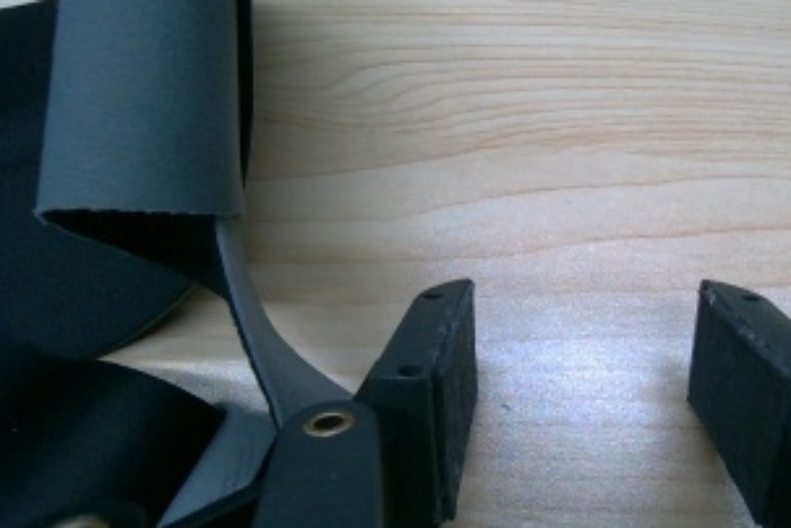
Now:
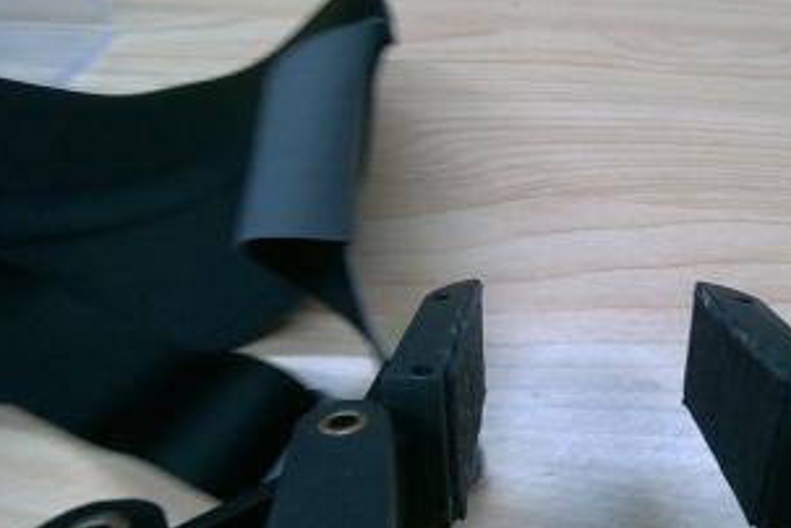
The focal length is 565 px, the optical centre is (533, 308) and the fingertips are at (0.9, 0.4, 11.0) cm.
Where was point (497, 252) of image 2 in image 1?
[458, 218]
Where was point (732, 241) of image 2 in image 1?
[752, 203]
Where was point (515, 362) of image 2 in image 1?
[488, 353]
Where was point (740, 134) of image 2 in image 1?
[757, 67]
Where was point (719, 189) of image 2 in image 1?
[734, 136]
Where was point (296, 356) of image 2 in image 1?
[196, 360]
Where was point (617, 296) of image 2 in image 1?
[610, 274]
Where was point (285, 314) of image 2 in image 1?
[176, 306]
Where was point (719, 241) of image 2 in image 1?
[736, 203]
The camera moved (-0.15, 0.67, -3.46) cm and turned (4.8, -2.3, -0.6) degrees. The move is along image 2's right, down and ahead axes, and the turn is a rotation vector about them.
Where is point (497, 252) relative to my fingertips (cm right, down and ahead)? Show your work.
Same point in image 1: (458, 218)
Lens distortion: small
With the camera's turn undone = (458, 218) rotated by (-4.8, 2.3, 0.6) degrees = (482, 266)
Shift in x = 482 - 497 = -15 px
Pixels from centre = 482 - 533 = -51 px
Depth = (focal length * move right - pixels from centre * move ahead) / shift = (565 * (-0.15) - (-51) * (-3.46)) / (-15) = (-84.75 - 176.46) / (-15) = -261.21 / (-15) = 17.4 cm
Right of the camera = (x - centre x) * depth / focal length = (497 - 533) * 17.4 / 565 = -1.1 cm
Down from the camera = (y - centre y) * depth / focal length = (252 - 308) * 17.4 / 565 = -1.7 cm
From the fingertips = (right, down, depth) - fingertips = (-1.1, -1.7, 17.4) - (0.9, 0.4, 11.0) = (-2.0, -2.1, 6.4) cm
Would closing now pinch that exact spot? no
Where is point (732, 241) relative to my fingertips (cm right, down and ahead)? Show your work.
Same point in image 1: (752, 203)
Lens distortion: small
With the camera's turn undone = (752, 203) rotated by (-4.8, 2.3, 0.6) degrees = (777, 252)
Shift in x = 777 - 732 = 45 px
Pixels from centre = 777 - 533 = 244 px
Depth = (focal length * move right - pixels from centre * move ahead) / shift = (565 * (-0.15) - 244 * (-3.46)) / 45 = (-84.75 - (-844.24)) / 45 = 759.49 / 45 = 16.9 cm
Right of the camera = (x - centre x) * depth / focal length = (732 - 533) * 16.9 / 565 = 6.0 cm
Down from the camera = (y - centre y) * depth / focal length = (241 - 308) * 16.9 / 565 = -2.0 cm
From the fingertips = (right, down, depth) - fingertips = (6.0, -2.0, 16.9) - (0.9, 0.4, 11.0) = (5.1, -2.4, 5.9) cm
Would closing now pinch that exact spot? no
